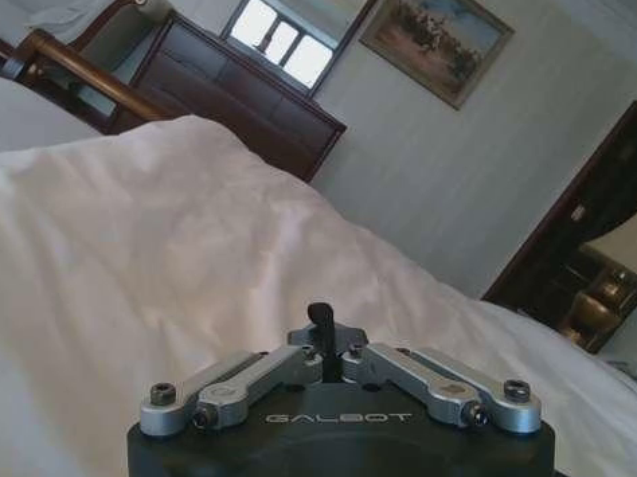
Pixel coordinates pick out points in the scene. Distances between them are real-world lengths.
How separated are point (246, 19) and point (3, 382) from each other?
10.757 feet

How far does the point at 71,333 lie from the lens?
0.915 ft

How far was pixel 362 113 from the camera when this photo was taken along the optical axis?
3.391 metres

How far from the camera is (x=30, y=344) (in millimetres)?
239

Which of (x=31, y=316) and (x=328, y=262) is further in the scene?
(x=328, y=262)

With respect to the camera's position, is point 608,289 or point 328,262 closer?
point 328,262

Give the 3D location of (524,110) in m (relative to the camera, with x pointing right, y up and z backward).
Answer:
(1.343, 0.834, -3.480)

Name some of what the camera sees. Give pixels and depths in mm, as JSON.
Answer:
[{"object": "white duvet", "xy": [65, 292], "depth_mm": 299}]

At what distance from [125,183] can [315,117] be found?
2478mm

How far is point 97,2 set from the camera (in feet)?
8.110

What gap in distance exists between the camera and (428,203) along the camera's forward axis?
11.751ft

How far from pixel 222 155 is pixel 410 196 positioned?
2516 millimetres

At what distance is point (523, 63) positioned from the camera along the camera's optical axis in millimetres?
3403

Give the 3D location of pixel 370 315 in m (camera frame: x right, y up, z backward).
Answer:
(0.068, -0.100, -0.708)

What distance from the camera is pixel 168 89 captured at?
279.4 centimetres

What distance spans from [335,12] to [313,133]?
2.810ft

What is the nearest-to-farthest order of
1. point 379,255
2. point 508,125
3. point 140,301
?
point 140,301 → point 379,255 → point 508,125

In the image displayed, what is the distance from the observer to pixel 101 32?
2.513 meters
